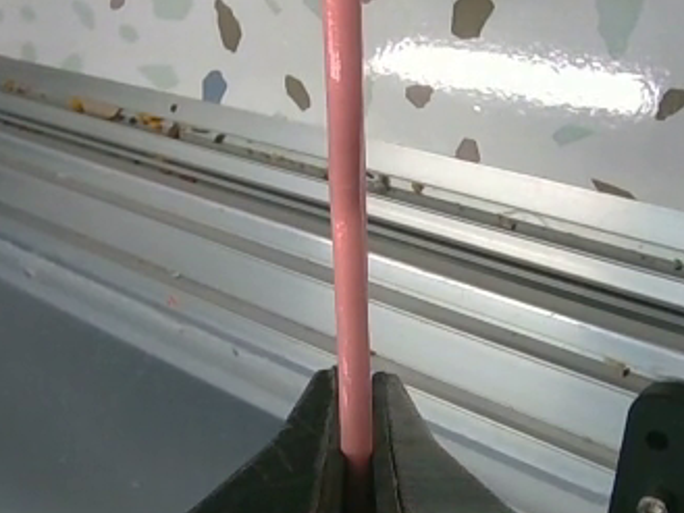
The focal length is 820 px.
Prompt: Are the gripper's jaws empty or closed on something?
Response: They are closed on a pink rod.

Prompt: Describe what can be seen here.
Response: A dark gripper holds a thin pink rod above silvery metal rails with bits of debris in them, between a speckled white surface and a plain grey one.

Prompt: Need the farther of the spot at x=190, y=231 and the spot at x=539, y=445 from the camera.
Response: spot at x=190, y=231

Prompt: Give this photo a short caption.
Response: Gripper holding a pink rod

